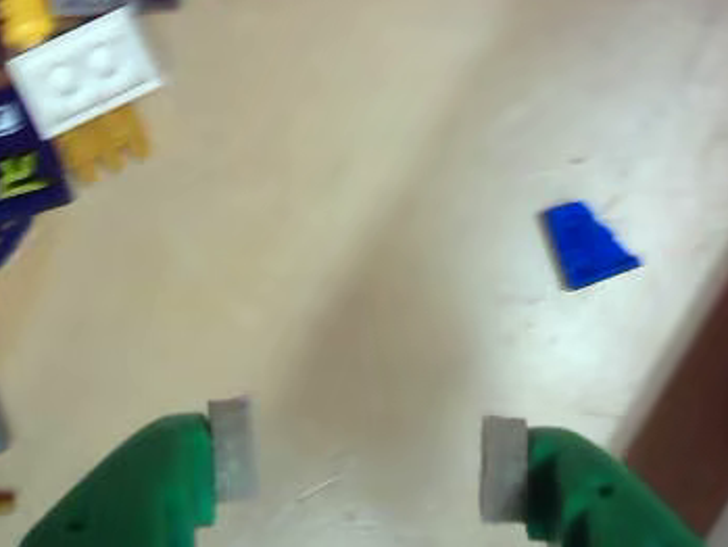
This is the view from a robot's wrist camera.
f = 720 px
small blue Lego wedge visible:
1
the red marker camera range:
No red marker in view
